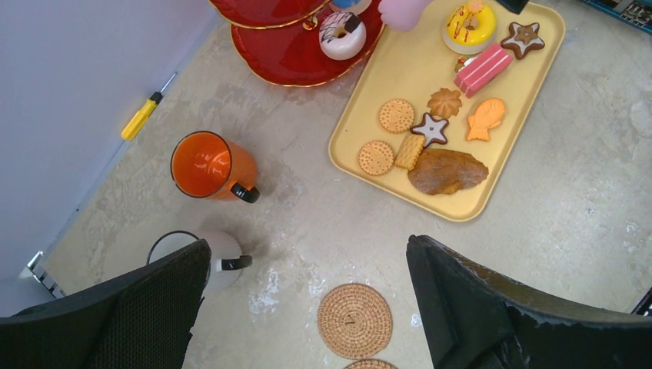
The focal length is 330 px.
Operator: If the star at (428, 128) and the orange mug at (211, 164) swapped places, would the star end up farther right in the picture?
Robot: no
Operator: In the picture, if the star slid a little to the right, would the sideways gap between the star and the orange mug at (211, 164) widen?
Robot: yes
